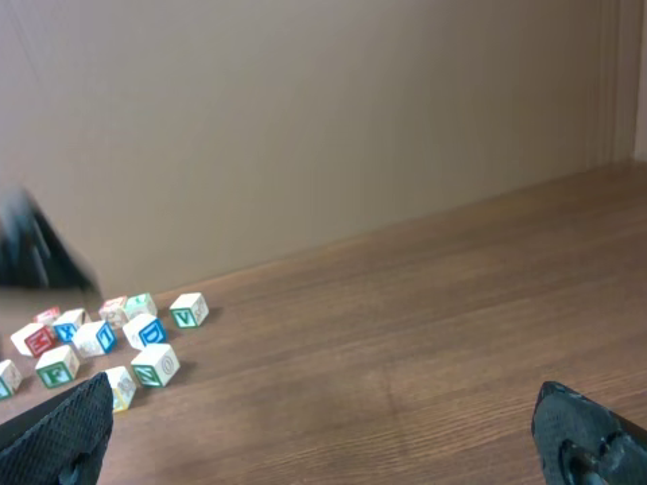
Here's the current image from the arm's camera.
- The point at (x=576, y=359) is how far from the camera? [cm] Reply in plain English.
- From where the picture was taken, the point at (x=576, y=359) is about 33.8 cm away.
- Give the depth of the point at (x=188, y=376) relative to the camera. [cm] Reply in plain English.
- In this image, the depth of the point at (x=188, y=376) is roughly 43.8 cm.
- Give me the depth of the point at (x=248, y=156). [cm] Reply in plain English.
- From the viewpoint of this photo, the point at (x=248, y=156) is 58.7 cm away.
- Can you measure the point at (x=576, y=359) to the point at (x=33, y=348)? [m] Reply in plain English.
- From the point at (x=576, y=359) to the point at (x=33, y=348) it is 0.602 m.
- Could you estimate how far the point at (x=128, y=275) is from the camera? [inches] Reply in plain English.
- The range from the camera to the point at (x=128, y=275) is 24.7 in.
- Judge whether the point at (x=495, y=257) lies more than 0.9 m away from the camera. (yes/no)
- No
